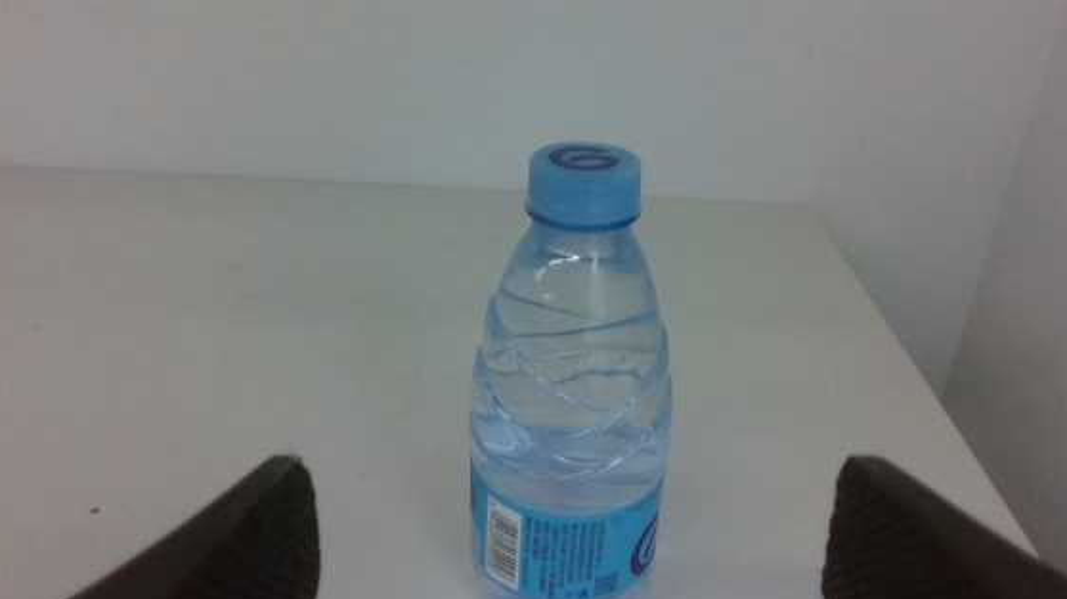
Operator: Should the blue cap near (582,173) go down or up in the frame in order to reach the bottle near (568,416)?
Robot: down
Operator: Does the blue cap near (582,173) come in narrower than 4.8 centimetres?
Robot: yes
